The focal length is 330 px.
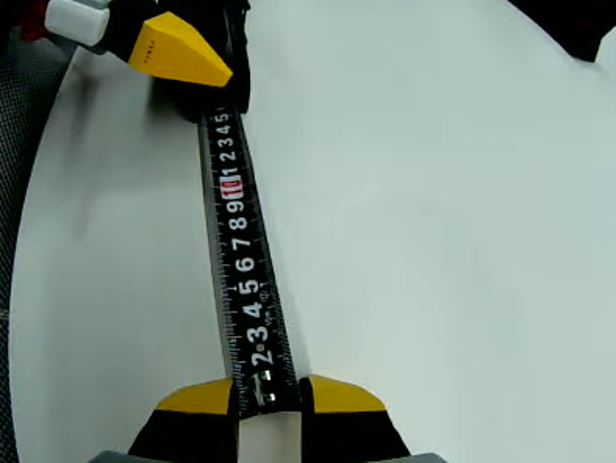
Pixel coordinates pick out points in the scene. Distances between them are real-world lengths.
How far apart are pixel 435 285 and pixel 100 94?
0.255 metres

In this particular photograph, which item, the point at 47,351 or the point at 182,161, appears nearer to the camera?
the point at 47,351

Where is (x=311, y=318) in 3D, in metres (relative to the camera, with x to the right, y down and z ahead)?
(0.002, 0.038, 0.143)

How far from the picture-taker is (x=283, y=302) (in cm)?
14.5

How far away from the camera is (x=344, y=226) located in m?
0.162

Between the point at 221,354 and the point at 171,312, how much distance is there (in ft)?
0.100

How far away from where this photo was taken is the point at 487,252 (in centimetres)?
16.1

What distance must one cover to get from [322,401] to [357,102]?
172 mm

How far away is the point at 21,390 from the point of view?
0.111m

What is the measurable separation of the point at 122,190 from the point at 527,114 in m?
0.293

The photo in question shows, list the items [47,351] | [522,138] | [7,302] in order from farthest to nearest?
[522,138] > [7,302] > [47,351]

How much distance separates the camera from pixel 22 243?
0.145 metres

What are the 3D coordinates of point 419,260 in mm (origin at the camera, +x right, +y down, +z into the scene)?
(55, 15, 157)

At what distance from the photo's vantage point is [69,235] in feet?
0.494

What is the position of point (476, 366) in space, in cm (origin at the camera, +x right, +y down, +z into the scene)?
(8.3, 6.5, 13.6)

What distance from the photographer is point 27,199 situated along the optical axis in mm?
158

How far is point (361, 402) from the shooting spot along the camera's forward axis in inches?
3.49

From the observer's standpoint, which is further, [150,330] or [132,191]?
[132,191]

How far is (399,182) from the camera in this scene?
0.572ft

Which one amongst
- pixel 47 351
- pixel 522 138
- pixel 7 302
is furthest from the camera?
pixel 522 138

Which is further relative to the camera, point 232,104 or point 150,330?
point 232,104

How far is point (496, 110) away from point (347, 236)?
0.526 ft

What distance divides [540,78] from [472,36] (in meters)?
0.078
